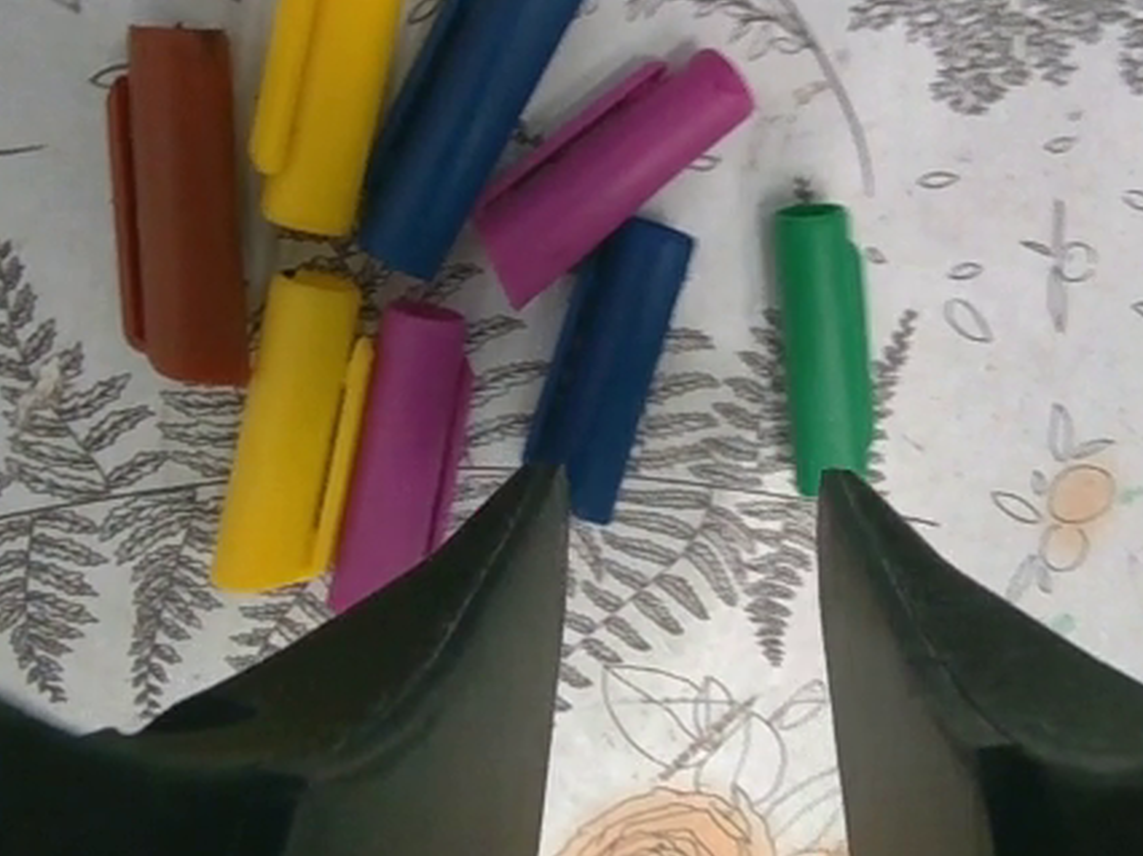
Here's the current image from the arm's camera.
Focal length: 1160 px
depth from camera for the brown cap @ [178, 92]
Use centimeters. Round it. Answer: 13
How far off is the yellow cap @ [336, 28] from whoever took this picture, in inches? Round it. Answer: 5
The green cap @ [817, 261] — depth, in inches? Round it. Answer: 6
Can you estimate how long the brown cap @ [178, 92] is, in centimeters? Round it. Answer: 4
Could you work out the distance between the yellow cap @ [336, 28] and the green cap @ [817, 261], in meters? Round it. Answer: 0.07
